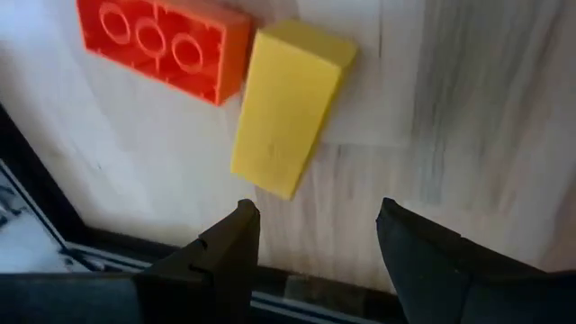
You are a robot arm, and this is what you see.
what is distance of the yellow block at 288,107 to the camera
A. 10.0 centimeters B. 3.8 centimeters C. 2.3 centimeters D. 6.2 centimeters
A. 10.0 centimeters
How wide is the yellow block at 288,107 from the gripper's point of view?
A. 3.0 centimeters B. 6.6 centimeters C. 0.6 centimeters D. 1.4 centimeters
A. 3.0 centimeters
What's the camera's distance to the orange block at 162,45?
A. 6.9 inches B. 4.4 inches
B. 4.4 inches
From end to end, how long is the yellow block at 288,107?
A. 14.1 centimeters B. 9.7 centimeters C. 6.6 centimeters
C. 6.6 centimeters
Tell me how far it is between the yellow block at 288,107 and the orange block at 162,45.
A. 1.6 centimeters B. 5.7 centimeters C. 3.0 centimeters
B. 5.7 centimeters
